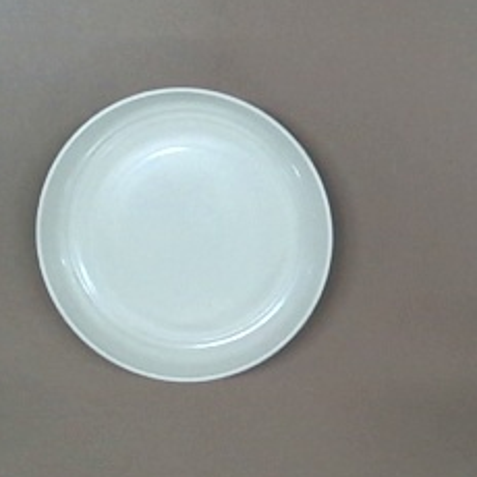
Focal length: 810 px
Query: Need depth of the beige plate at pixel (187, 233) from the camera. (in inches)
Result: 21.8 inches
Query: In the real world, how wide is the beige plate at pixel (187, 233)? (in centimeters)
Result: 19.9 centimeters
